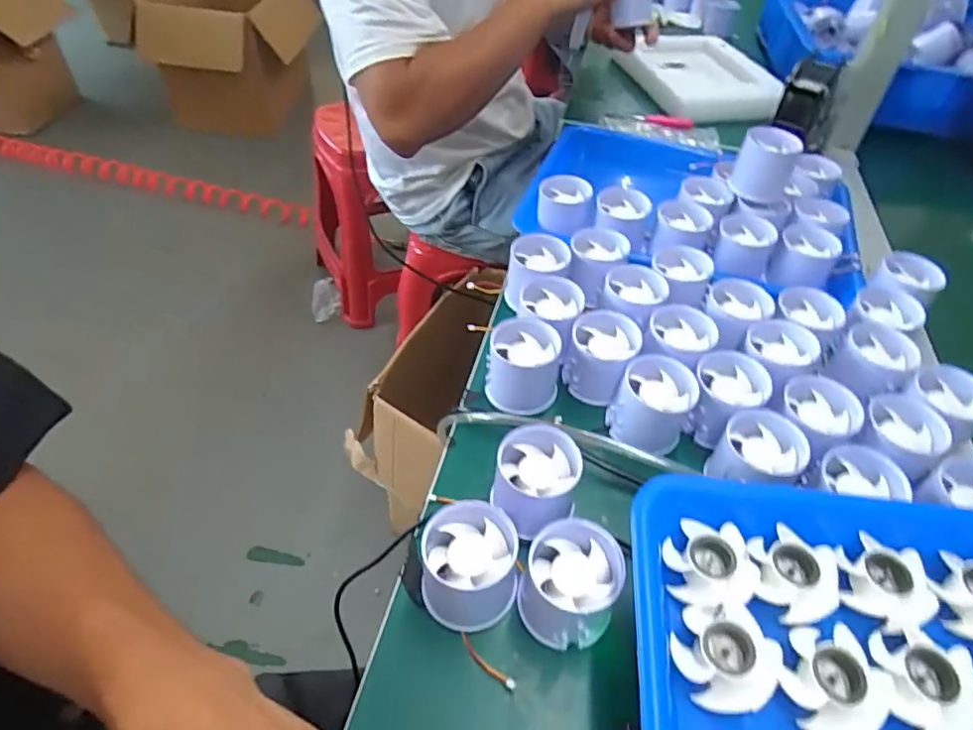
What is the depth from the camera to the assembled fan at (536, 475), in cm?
36.6
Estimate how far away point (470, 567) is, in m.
0.303
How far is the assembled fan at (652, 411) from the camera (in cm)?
42.0
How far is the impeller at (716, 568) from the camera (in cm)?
28.6
